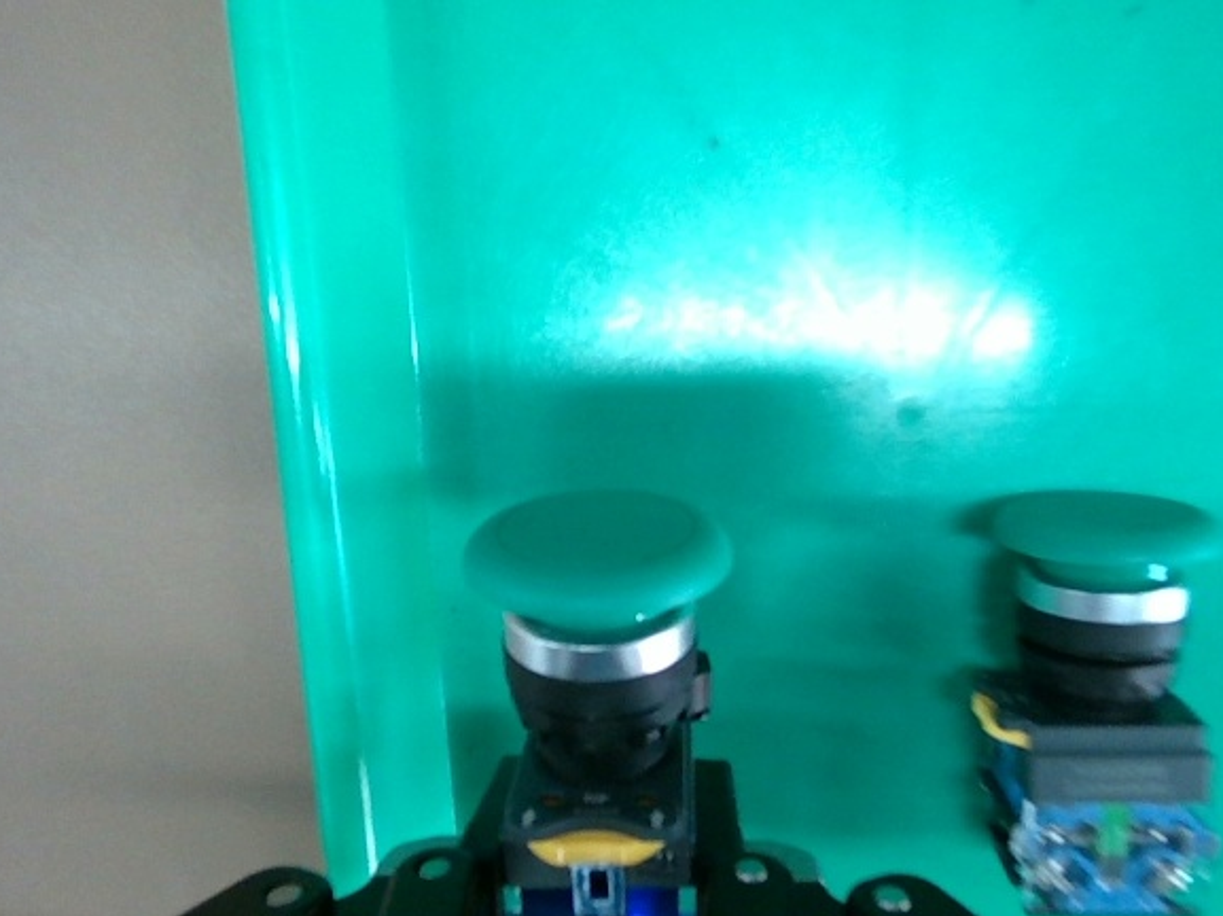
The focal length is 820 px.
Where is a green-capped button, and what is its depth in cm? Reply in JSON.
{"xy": [590, 562], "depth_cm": 12.3}
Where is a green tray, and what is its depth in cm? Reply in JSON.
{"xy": [840, 274], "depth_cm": 17.1}
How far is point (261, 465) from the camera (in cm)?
18.7
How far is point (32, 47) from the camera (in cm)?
17.7
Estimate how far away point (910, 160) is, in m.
0.166
